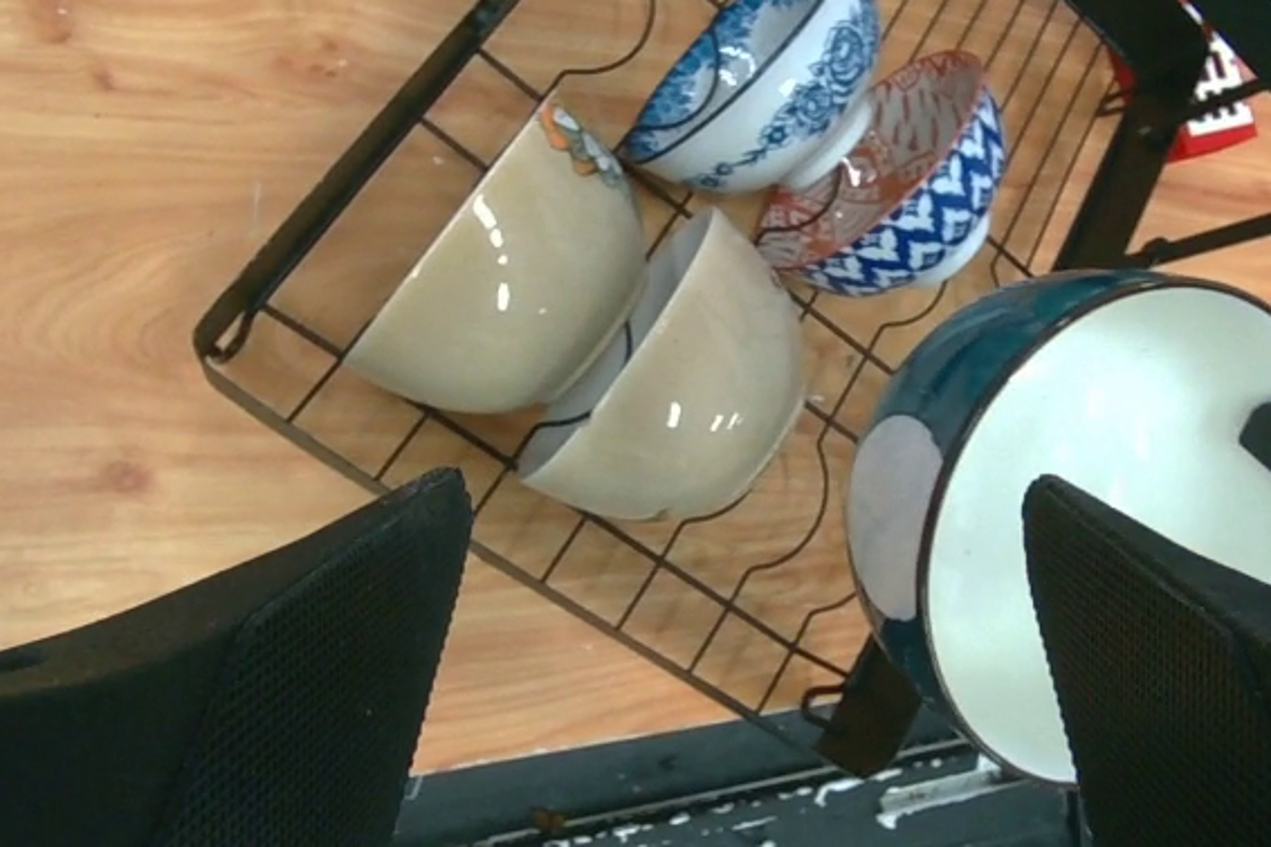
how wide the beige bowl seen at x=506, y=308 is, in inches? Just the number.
2.4
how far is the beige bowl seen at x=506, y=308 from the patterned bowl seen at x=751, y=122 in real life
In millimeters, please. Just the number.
111
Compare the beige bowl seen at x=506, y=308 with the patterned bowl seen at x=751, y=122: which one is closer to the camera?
beige bowl
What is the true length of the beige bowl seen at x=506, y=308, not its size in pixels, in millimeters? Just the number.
94
